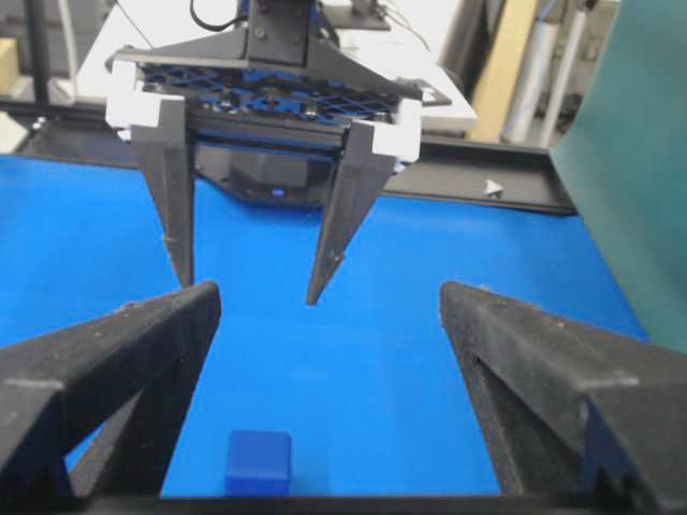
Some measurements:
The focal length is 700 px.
Estimate the camera's range to point (495, 135). Measure in centimeters. A rough figure will do. About 267 cm from the camera.
Between point (220, 438) and point (103, 398), which is nearer the lens? That's point (103, 398).
Point (30, 52) is how far from the camera? Measure in centimeters. A rough figure will do. It's about 85 cm away.
Which is at less depth: point (671, 189) or point (510, 73)? Point (671, 189) is nearer.
Please report the distance between the lens and point (428, 59). Measure in centimeters. A rough figure will do. 140 cm.
How far are point (671, 189) and point (103, 398) from each other? Measure in centimeters. A rough figure will do. Around 68 cm, point to point.
Distance between point (220, 438) and point (510, 73) please
Measure in centimeters. A rough figure will do. Straight line: 233 cm.
